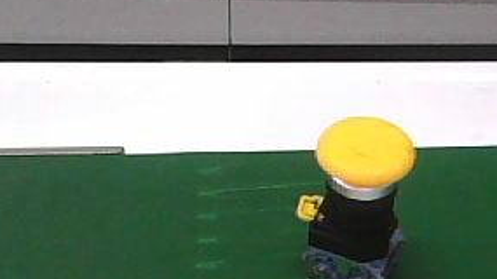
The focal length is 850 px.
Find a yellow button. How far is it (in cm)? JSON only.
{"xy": [360, 150], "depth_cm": 32.8}
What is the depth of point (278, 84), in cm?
58.7
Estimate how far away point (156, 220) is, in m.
0.39
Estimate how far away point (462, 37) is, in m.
0.62
